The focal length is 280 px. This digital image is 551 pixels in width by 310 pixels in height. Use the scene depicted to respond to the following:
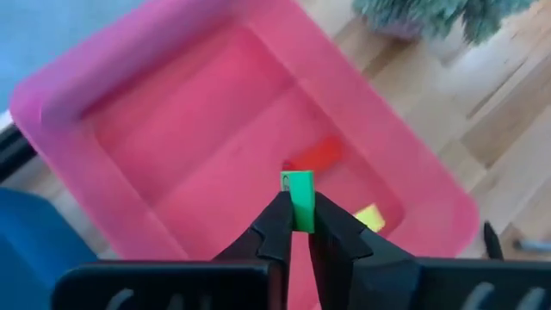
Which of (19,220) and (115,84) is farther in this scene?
(115,84)

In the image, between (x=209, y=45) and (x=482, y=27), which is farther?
(x=209, y=45)

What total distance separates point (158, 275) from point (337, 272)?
0.046 m

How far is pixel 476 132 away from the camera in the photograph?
261 mm

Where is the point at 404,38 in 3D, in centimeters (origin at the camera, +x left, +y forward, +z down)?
(-12.4, 27.0, -11.6)

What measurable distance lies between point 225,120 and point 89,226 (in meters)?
0.140

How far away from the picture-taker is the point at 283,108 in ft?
0.814

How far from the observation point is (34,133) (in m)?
0.169

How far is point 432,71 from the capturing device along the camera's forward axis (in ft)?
0.877

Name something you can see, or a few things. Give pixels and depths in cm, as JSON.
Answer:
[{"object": "small green eraser", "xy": [298, 194], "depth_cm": 9.6}, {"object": "yellow eraser", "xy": [370, 218], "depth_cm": 23.2}, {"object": "red eraser", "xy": [314, 155], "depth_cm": 23.6}]

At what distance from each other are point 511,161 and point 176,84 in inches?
12.40

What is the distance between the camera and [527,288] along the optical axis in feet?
0.121

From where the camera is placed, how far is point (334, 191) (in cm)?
24.1

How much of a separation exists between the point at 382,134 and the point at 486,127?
0.130 m

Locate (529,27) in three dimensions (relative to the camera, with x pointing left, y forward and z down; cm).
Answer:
(-25.8, 28.2, -13.2)

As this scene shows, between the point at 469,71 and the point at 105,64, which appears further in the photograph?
the point at 469,71

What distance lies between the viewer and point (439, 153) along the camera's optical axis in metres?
0.255

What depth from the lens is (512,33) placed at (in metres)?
0.280
